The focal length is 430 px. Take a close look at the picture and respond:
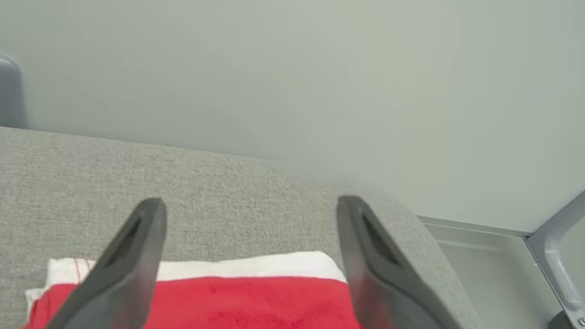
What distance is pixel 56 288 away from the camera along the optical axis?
0.161 m

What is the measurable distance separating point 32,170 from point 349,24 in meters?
0.390

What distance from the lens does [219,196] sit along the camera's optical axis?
284 mm

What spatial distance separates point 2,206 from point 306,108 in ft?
1.438

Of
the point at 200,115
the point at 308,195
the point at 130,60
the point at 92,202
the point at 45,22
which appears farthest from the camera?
the point at 200,115

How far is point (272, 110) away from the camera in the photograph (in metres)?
0.599

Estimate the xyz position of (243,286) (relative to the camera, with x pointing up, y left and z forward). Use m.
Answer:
(-0.057, 0.023, 0.198)

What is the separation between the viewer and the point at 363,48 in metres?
0.541

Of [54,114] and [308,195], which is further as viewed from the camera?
[54,114]

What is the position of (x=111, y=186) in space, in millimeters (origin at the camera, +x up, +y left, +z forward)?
(-14, 112, 252)

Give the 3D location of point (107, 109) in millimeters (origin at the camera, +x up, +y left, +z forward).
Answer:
(75, 247, 545)

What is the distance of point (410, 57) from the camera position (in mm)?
557

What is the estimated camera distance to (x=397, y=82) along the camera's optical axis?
585 millimetres

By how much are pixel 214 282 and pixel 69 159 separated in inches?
5.45

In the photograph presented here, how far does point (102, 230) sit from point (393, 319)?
0.189m

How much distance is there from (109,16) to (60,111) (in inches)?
6.30

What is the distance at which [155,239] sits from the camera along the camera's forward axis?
0.315 feet

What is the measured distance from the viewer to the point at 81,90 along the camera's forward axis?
1.703ft

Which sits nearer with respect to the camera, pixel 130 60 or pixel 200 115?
pixel 130 60

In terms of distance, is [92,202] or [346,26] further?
[346,26]

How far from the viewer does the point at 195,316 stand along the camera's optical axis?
6.93 inches

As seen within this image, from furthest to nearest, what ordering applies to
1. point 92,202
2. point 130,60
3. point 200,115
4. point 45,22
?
point 200,115, point 130,60, point 45,22, point 92,202

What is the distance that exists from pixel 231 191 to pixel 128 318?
0.213 metres
